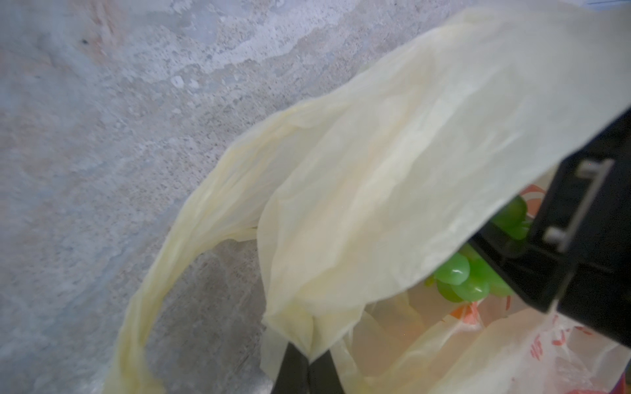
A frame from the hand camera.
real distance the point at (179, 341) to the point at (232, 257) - 3.9 centimetres
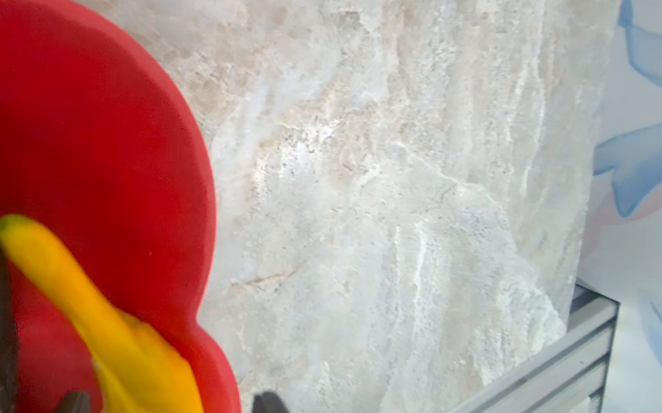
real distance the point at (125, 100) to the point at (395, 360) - 21.9 centimetres
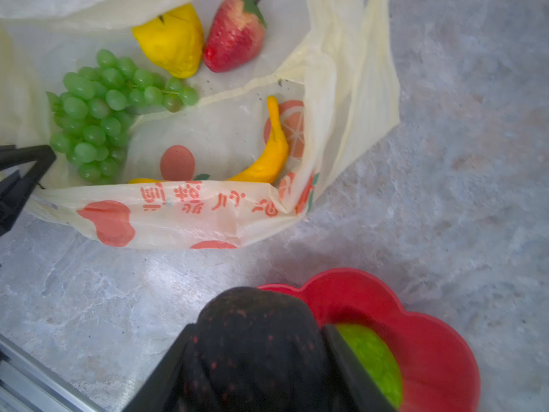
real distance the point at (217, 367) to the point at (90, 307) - 30.2 centimetres
